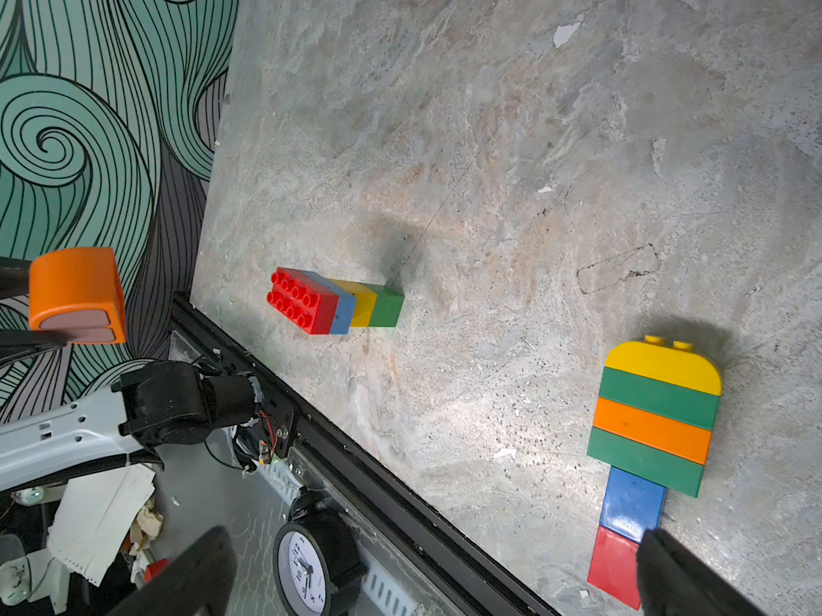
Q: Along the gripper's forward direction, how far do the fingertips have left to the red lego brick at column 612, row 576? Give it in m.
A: Estimated 0.104 m.
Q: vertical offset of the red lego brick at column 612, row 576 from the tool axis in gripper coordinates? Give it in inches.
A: The gripper should go 6.5 in down.
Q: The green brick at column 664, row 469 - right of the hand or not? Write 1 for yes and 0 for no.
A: 1
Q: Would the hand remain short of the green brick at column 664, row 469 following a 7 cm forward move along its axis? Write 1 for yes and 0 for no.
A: 1
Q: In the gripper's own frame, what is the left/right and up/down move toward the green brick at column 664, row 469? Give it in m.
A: Move 0.140 m right and 0.094 m down.
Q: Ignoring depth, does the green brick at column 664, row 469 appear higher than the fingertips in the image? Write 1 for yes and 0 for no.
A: 1.
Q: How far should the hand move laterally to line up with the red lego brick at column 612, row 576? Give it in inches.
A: Approximately 4.6 in right.
